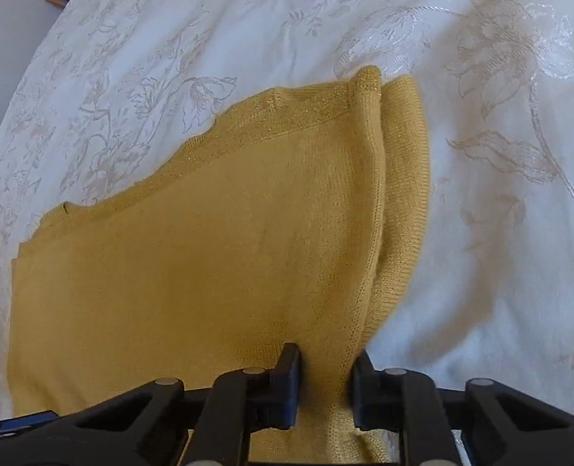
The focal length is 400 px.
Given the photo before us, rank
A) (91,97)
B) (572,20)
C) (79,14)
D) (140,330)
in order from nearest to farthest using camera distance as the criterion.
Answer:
(572,20) < (140,330) < (91,97) < (79,14)

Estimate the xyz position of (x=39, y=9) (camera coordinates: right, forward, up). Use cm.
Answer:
(-118.6, 138.3, 106.6)

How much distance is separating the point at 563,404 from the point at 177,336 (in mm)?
170

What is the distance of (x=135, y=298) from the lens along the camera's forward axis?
8.63 inches

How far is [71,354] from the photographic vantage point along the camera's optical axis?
0.245 meters

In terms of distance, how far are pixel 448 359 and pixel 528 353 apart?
0.101ft

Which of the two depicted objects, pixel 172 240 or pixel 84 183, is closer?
pixel 172 240

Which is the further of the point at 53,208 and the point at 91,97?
the point at 91,97

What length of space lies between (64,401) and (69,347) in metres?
0.039

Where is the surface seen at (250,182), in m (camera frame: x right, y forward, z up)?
(-0.019, 0.206, 0.027)

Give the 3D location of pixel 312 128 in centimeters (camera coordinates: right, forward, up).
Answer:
(1.2, 19.2, 5.2)

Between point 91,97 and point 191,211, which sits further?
point 91,97

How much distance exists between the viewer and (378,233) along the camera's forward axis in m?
0.138

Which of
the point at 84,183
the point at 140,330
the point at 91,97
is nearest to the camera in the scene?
the point at 140,330

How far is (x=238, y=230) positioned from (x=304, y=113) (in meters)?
0.069

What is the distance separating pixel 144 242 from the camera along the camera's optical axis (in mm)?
244

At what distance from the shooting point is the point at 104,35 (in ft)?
1.744

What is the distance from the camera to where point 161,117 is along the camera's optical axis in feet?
0.995

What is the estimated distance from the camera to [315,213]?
17.0cm

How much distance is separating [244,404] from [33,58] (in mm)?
1037

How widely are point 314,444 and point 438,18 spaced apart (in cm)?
21.7

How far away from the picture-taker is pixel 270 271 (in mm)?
169

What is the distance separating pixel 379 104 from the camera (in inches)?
6.62
